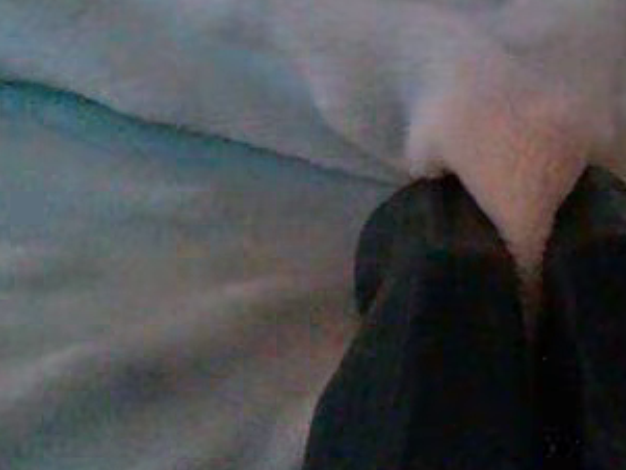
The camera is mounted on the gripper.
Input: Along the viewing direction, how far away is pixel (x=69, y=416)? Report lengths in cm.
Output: About 8.4 centimetres
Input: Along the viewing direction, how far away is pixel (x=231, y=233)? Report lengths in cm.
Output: About 10.0 centimetres
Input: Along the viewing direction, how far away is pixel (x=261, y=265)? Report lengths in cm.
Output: About 9.8 centimetres
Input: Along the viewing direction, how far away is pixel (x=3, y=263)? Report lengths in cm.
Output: About 9.5 centimetres
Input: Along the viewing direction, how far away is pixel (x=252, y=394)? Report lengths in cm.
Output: About 8.9 centimetres
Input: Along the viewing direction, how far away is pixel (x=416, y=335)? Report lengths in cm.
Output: About 6.5 centimetres
